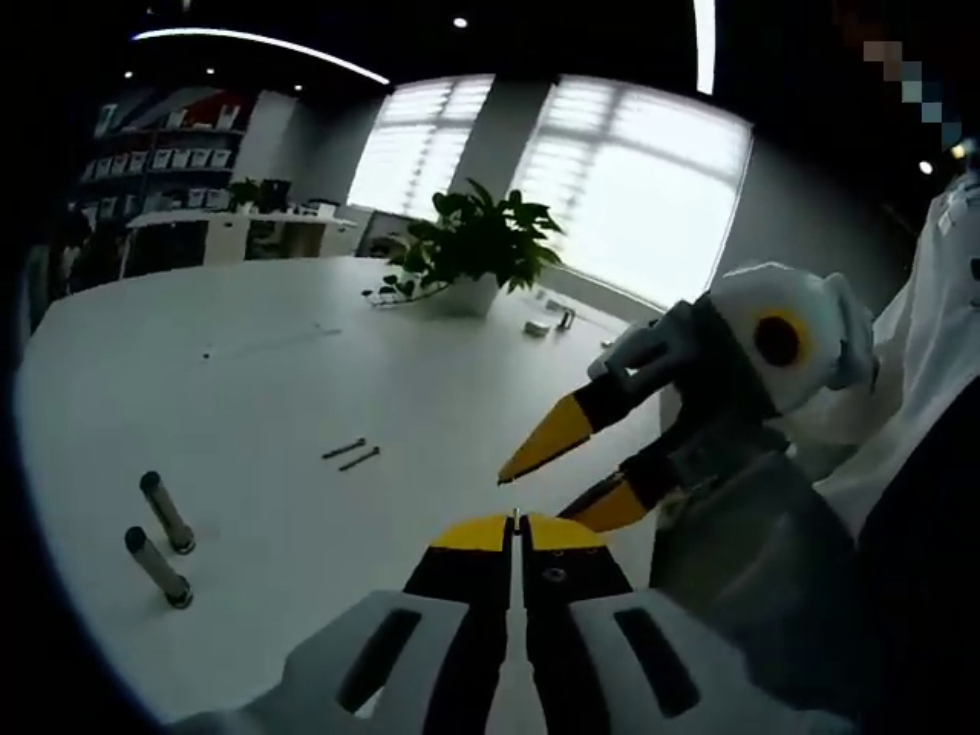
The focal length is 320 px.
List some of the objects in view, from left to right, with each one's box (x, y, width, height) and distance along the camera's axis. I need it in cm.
1. white window blind: [348, 77, 145, 142], 283.9 cm
2. green potted plant: [377, 179, 185, 136], 76.9 cm
3. white window blind: [514, 77, 236, 229], 200.4 cm

